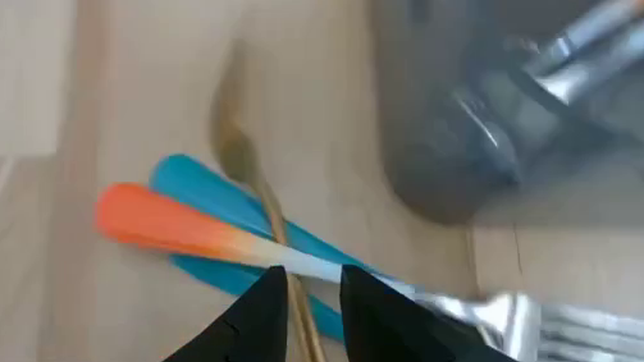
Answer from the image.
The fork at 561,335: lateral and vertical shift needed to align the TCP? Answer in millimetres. Right: 79 mm and down: 28 mm
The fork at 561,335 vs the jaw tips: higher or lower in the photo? Lower
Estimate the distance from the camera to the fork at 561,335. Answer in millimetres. Approx. 130 mm
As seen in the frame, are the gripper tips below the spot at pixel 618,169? Yes
